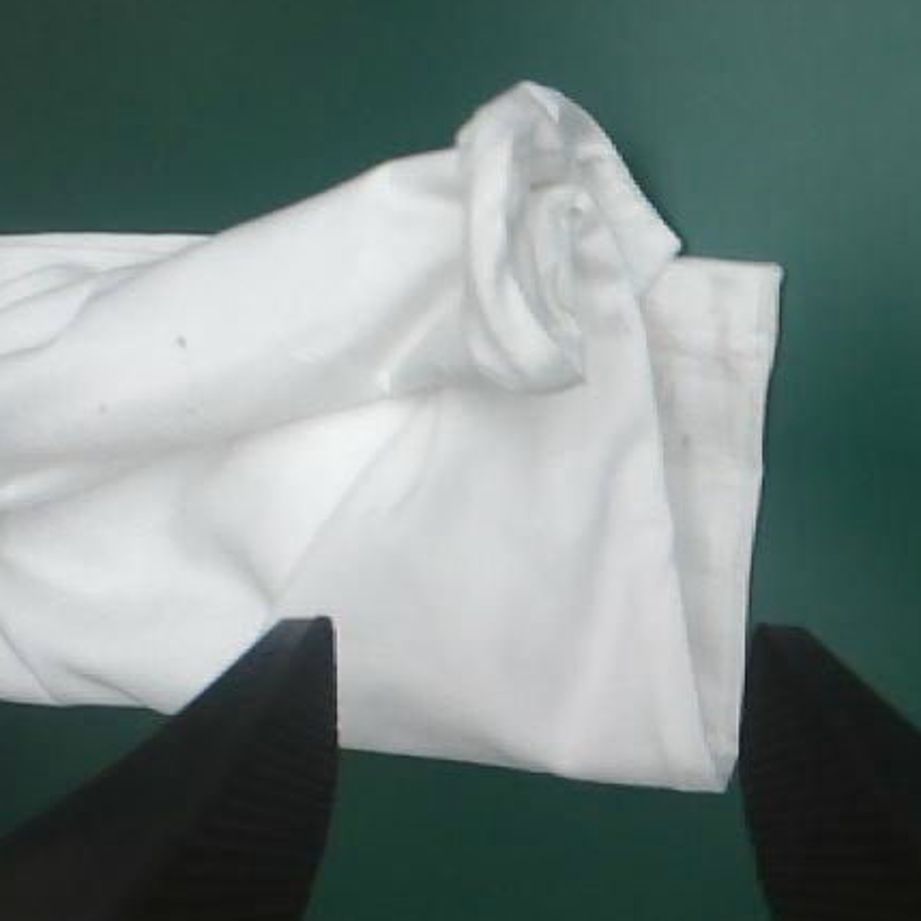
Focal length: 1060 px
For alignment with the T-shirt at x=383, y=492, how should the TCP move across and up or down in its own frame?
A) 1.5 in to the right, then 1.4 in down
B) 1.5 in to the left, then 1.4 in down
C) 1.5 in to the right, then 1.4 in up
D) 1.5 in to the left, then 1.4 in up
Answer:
B
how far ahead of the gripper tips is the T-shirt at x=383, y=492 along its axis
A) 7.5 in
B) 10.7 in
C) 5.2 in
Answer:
C
